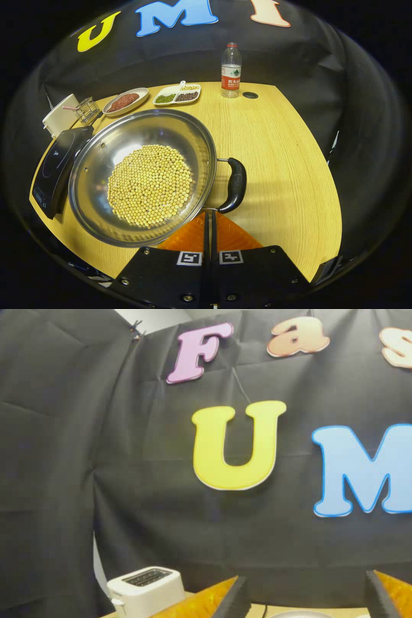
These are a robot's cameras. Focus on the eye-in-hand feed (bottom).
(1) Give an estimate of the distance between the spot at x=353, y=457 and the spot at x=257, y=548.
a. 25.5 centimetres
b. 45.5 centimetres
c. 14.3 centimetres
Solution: b.
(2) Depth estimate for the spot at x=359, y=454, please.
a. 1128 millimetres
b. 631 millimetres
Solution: b.
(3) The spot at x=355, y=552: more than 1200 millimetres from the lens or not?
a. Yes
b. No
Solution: b.
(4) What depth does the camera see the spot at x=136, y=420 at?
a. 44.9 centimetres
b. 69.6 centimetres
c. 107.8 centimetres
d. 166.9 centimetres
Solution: c.
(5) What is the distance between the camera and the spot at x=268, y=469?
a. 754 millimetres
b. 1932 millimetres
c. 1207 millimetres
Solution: a.
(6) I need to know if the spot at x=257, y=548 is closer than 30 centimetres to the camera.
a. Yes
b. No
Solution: b.
